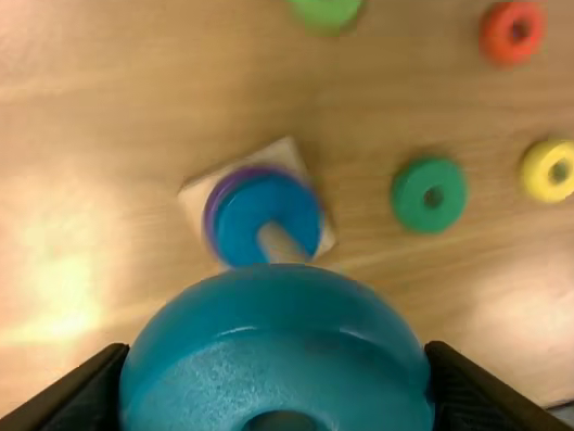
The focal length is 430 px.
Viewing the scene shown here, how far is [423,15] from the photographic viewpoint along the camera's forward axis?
306mm

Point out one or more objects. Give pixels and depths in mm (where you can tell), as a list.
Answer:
- purple ring (214, 210)
- dark blue ring (268, 212)
- upright peg (280, 244): 216 mm
- light blue ring (270, 327)

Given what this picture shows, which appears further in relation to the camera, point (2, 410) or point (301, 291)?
point (2, 410)

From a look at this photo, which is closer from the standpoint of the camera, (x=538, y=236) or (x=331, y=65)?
(x=331, y=65)

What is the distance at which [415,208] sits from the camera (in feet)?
1.04

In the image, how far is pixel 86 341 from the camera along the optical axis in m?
0.30

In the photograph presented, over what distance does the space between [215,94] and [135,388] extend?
0.802 ft

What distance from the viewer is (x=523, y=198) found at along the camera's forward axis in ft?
1.17

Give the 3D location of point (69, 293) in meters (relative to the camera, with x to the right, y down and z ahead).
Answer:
(-0.154, 0.056, 0.294)

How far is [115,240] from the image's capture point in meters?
0.29

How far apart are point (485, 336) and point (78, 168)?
1.176ft

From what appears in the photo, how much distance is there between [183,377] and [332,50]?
0.897 feet

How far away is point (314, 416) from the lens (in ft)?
0.24

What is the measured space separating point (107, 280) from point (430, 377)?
269 mm

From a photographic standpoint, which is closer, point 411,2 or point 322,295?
point 322,295

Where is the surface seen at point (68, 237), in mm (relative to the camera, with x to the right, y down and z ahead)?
(-150, 15, 286)

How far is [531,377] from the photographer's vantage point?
0.40 m

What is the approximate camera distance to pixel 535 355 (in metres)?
0.40
